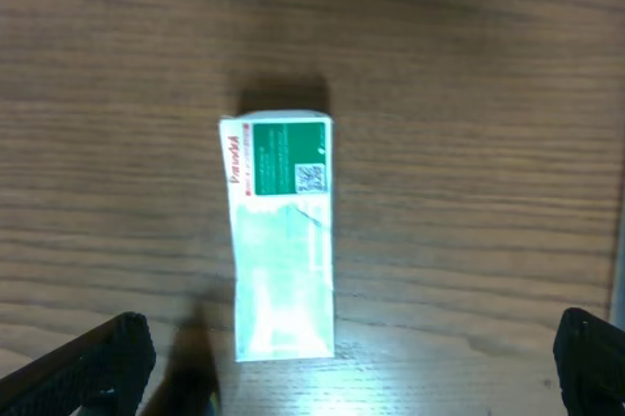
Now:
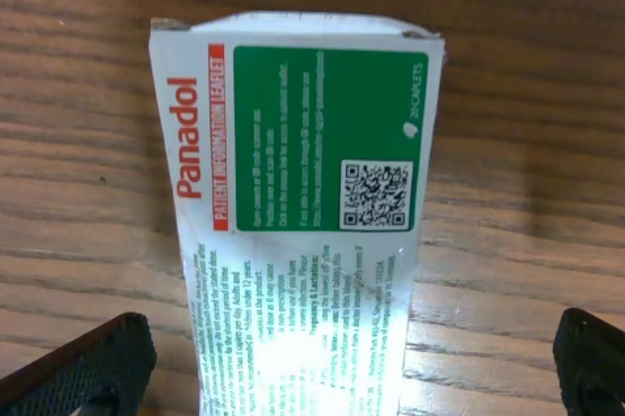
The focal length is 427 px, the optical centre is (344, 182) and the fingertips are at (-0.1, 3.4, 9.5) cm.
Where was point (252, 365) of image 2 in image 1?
[262, 258]
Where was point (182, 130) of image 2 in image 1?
[233, 156]
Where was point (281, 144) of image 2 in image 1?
[271, 160]
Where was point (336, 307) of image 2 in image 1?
[298, 228]
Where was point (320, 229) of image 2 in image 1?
[288, 193]
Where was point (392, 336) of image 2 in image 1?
[324, 242]
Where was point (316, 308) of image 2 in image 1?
[288, 229]
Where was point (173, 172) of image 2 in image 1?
[228, 173]
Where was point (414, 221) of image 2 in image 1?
[327, 188]
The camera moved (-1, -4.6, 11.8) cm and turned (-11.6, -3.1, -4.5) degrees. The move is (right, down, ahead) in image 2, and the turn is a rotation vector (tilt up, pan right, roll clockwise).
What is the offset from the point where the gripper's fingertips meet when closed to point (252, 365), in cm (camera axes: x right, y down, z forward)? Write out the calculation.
In image 1: (262, 258)
Lens distortion: small
With the camera's turn undone = (262, 258) rotated by (11.6, 3.1, 4.5) degrees = (285, 165)
Parallax in y = 165 - 365 = -200 px
Pixels from centre = 165 - 182 = -17 px
Depth = (focal length * move down - pixels from centre * move ahead) / parallax = (427 * (-4.6) - (-17) * 11.8) / (-200) = (-1964.2 - (-200.6)) / (-200) = -1763.6 / (-200) = 8.8 cm
Right of the camera = (x - centre x) * depth / focal length = (252 - 344) * 8.8 / 427 = -1.9 cm
Down from the camera = (y - centre y) * depth / focal length = (365 - 182) * 8.8 / 427 = 3.8 cm
From the fingertips = (right, down, depth) - fingertips = (-1.9, 3.8, 8.8) - (-0.1, 3.4, 9.5) = (-1.8, 0.4, -0.7) cm
Between the fingers? yes
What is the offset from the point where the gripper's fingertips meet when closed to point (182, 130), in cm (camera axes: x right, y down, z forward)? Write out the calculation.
In image 1: (233, 156)
Lens distortion: small
With the camera's turn undone = (233, 156) rotated by (11.6, 3.1, 4.5) degrees = (260, 60)
Parallax in x = 260 - 182 = 78 px
Pixels from centre = 260 - 344 = -84 px
Depth = (focal length * move right - pixels from centre * move ahead) / parallax = (427 * (-1) - (-84) * 11.8) / 78 = (-427 - (-991.2)) / 78 = 564.2 / 78 = 7.2 cm
Right of the camera = (x - centre x) * depth / focal length = (182 - 344) * 7.2 / 427 = -2.7 cm
Down from the camera = (y - centre y) * depth / focal length = (130 - 182) * 7.2 / 427 = -0.9 cm
From the fingertips = (right, down, depth) - fingertips = (-2.7, -0.9, 7.2) - (-0.1, 3.4, 9.5) = (-2.6, -4.3, -2.3) cm
Between the fingers? no
